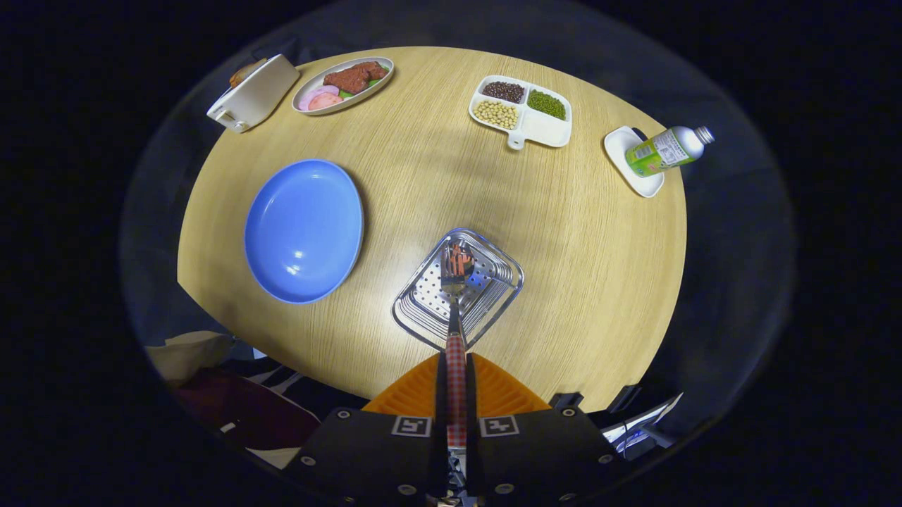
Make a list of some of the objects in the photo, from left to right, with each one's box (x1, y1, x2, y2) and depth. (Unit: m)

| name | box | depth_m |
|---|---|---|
| blue plate | [245, 159, 363, 304] | 0.252 |
| white divided dish | [469, 75, 573, 150] | 0.249 |
| white divided dish | [604, 126, 665, 198] | 0.258 |

